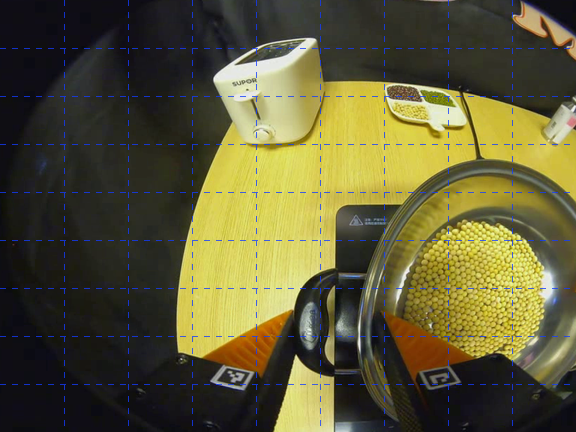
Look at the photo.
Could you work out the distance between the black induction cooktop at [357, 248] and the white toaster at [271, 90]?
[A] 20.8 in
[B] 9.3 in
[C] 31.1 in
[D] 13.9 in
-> B
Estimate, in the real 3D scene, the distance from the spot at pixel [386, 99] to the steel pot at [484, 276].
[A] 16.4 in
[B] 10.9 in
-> A
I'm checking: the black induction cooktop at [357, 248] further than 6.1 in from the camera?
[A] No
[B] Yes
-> B
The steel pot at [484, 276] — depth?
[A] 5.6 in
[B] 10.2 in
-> A
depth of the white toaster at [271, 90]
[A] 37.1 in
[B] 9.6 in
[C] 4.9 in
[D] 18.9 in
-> B
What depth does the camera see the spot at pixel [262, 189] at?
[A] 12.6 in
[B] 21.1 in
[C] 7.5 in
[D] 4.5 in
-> A
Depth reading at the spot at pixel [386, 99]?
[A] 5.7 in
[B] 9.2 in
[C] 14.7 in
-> C
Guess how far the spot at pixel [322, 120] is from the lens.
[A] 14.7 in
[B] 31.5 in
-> A
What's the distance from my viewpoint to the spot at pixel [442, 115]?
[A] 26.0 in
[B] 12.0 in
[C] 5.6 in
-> B
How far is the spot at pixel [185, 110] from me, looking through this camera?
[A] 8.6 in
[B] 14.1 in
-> B
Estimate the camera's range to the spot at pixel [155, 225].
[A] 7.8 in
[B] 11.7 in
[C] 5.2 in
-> B
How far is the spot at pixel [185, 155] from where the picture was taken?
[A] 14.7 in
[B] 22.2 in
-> A
